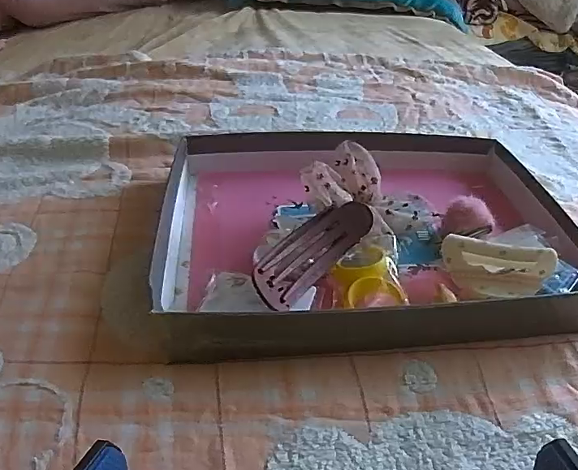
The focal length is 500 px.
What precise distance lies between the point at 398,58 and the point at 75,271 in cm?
63.8

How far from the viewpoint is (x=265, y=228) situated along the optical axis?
381mm

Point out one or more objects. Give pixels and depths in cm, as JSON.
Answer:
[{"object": "dotted bow", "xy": [345, 174], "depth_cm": 38.7}, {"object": "pink pompom", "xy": [463, 216], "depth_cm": 35.2}, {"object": "orange quilt", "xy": [247, 442], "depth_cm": 23.1}, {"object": "cream hair clip", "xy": [498, 264], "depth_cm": 29.3}, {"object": "shallow grey box", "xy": [368, 337], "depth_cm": 27.5}]

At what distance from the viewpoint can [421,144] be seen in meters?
0.46

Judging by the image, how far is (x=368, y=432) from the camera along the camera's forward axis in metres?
0.24

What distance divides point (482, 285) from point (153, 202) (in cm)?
26.6

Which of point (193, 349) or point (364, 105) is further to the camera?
point (364, 105)

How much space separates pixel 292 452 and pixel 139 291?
0.502 feet

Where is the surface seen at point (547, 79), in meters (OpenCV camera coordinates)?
(0.441, -0.287, 0.765)

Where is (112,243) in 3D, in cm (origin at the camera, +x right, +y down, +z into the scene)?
(-13.3, 0.3, 36.1)

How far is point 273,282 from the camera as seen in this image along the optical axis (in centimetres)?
27.6

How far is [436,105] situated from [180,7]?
87.0cm

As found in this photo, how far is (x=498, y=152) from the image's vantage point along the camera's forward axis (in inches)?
17.93

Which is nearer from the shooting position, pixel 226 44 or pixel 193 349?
pixel 193 349

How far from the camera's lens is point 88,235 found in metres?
0.37

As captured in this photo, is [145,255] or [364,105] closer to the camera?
[145,255]

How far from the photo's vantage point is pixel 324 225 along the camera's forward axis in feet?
1.04

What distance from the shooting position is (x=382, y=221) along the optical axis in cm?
35.3
